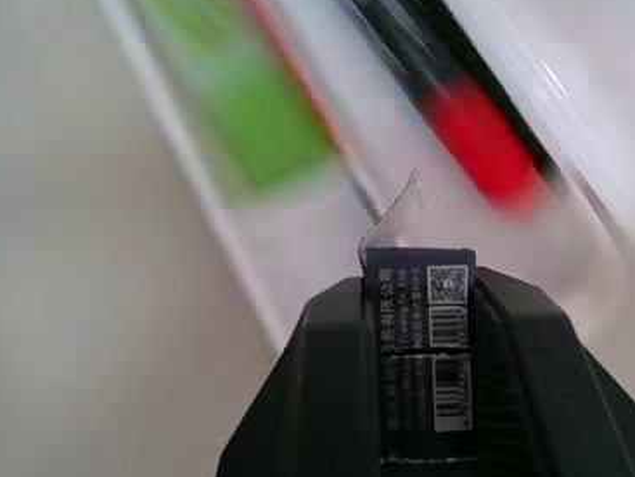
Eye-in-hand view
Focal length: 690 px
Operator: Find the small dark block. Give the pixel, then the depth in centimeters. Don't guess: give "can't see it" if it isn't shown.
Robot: (x=421, y=360), 8.3 centimeters
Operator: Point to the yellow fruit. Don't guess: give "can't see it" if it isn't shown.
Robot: can't see it
